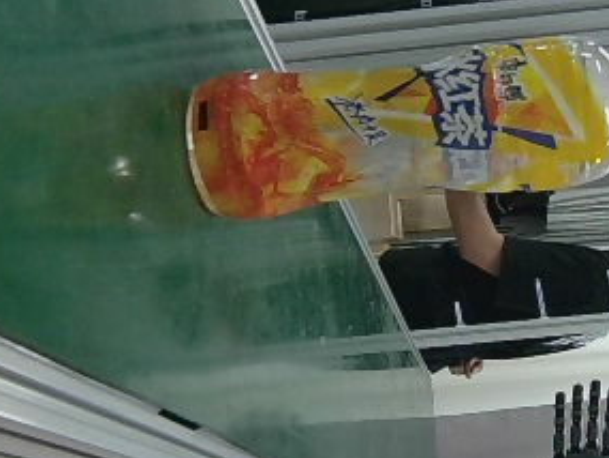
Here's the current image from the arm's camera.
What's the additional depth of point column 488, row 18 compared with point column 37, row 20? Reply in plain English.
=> Relative to the camera, point column 488, row 18 is deeper than point column 37, row 20 by 485mm.
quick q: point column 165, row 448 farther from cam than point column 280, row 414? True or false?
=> False.
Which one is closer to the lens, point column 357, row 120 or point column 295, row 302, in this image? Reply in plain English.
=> Between point column 357, row 120 and point column 295, row 302, the one closer to the camera is point column 357, row 120.
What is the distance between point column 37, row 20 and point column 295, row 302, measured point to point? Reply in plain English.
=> The distance of point column 37, row 20 from point column 295, row 302 is about 398mm.
